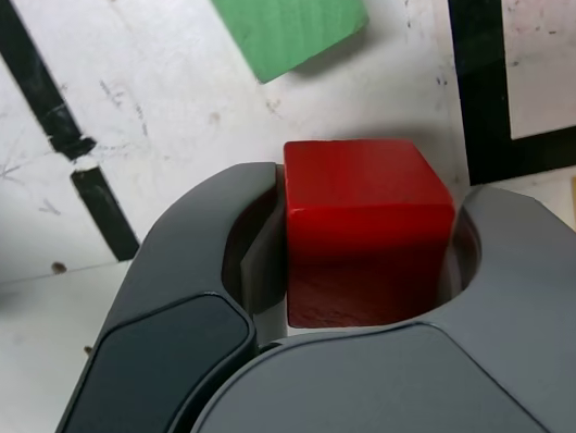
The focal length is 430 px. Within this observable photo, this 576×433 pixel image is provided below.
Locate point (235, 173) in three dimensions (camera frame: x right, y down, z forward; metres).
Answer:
(-0.014, -0.011, 0.109)

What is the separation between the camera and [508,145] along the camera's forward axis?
0.600 ft

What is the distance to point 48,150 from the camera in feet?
0.700

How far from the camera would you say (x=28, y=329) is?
0.921 ft

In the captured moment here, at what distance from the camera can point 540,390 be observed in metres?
0.055

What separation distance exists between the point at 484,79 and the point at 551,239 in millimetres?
113

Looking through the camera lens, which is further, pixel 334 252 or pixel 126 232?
pixel 126 232

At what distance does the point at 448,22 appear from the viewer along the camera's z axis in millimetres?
164

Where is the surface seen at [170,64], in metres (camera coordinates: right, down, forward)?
(-0.052, -0.067, 0.185)

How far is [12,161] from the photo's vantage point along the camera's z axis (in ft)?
0.720

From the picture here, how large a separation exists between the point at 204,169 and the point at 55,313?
0.155 meters

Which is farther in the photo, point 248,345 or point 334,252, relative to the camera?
point 334,252

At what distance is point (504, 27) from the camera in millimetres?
163

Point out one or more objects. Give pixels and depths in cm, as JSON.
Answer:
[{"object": "green cube", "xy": [284, 9], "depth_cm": 13.4}, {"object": "red cube", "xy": [366, 226], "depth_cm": 9.5}]

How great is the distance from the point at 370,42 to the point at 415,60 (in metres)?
0.020

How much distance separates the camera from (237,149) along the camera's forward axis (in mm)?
200

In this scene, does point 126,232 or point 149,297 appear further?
point 126,232

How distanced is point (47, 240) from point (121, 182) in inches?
2.69
